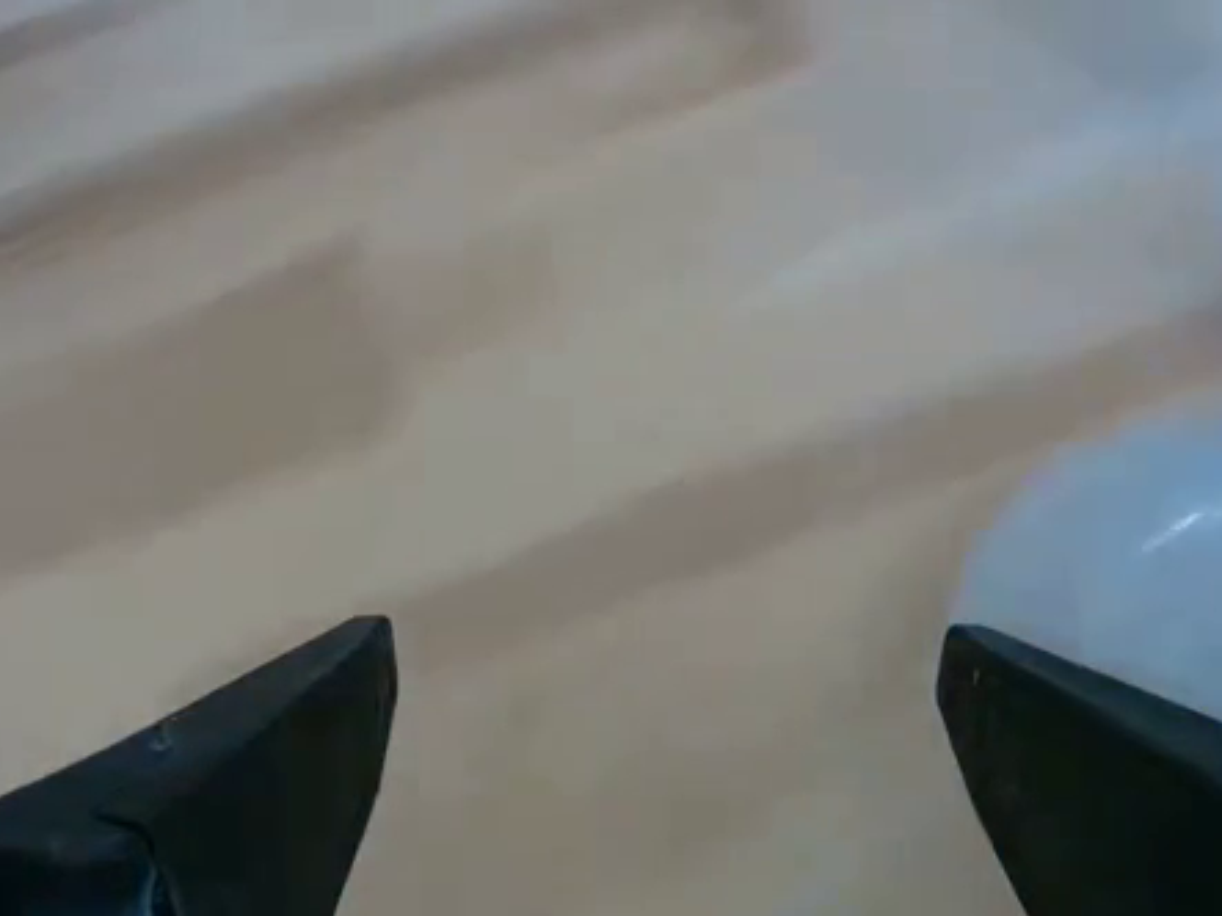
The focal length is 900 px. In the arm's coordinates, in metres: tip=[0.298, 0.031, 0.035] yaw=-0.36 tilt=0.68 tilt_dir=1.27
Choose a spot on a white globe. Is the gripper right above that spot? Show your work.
White globe: at (1215, 564)
Where the gripper would land: (632, 699)
Offset right in the image ≈ 0.096 m
Offset up in the image ≈ 0.020 m
Image right, in the arm's axes = (cos(yaw), sin(yaw)) = (cos(-0.36), sin(-0.36)) = (0.936, -0.352)
Image up, in the arm's axes = (-sin(yaw), cos(yaw)) = (0.352, 0.936)
Move = offset right * image right + offset up * image up = 0.096 * (0.936, -0.352) + 0.020 * (0.352, 0.936) = (0.097, -0.015) m
Target = tip + move = (0.298, 0.031) + (0.097, -0.015) = (0.395, 0.016) m
Distance to move = sqrt(0.097^2 + (-0.015)^2) = 0.098 m
Lined up (within 0.02 m)? 0.098 >= 0.02, so no
